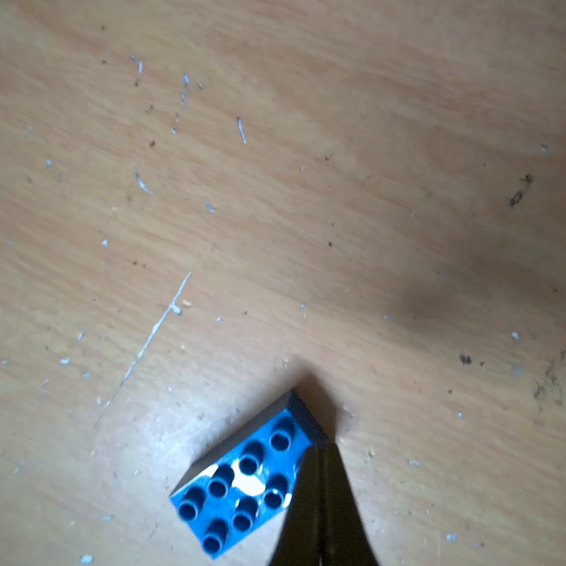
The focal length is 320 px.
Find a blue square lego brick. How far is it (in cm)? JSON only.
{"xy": [235, 488], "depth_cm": 12.6}
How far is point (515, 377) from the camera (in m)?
0.134
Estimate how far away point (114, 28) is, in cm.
13.5
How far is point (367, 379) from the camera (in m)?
0.138
